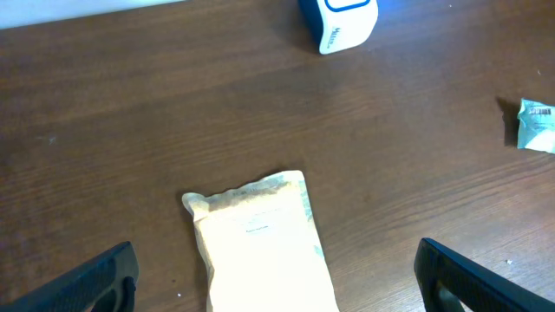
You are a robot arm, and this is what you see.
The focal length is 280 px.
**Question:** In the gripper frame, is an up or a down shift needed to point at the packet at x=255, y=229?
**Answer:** down

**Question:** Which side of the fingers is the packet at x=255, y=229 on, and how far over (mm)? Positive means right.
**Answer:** -26

